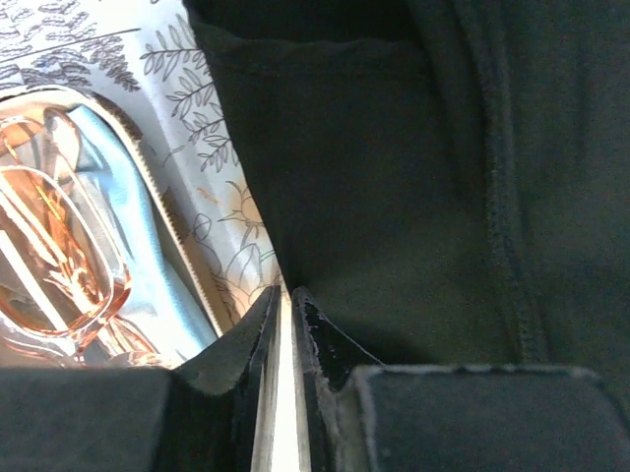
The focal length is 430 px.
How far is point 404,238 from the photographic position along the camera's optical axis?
0.13m

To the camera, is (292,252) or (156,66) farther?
(292,252)

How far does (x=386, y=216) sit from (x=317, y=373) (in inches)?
2.42

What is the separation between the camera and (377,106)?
0.11m

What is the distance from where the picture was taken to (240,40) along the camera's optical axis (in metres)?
0.10

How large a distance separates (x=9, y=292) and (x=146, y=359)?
0.05 m

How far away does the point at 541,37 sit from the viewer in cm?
8.8

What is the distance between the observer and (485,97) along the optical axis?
0.306 ft

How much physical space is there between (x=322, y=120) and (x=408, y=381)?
3.46 inches

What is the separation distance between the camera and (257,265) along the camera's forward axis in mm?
148

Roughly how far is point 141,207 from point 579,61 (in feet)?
0.39

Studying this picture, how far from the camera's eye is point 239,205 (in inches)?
5.37

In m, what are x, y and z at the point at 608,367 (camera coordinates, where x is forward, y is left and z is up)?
(0.114, -0.076, -0.034)

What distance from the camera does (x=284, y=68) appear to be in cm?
10.1

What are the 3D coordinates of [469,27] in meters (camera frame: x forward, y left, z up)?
(0.088, -0.031, 0.042)

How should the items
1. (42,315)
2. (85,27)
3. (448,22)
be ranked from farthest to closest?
(42,315) > (85,27) > (448,22)

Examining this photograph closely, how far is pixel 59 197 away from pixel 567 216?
13.9 centimetres

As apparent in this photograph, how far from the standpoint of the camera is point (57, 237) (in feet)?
0.42

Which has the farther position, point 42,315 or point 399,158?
point 42,315

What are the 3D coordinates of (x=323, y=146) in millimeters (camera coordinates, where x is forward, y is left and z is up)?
(116, -2, 24)

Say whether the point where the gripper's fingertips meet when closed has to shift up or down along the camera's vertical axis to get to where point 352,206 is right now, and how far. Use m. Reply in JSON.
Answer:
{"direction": "up", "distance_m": 0.029}

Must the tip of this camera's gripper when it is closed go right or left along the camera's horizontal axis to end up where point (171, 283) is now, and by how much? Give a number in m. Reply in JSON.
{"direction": "left", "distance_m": 0.038}

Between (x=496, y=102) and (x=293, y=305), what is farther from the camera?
(x=293, y=305)

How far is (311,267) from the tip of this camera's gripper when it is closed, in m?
0.02

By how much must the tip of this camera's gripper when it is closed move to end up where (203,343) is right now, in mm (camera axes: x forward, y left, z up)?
(5, 31, -19)

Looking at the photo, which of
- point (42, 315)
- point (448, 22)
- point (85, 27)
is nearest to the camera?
point (448, 22)

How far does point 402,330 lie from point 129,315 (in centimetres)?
9.5
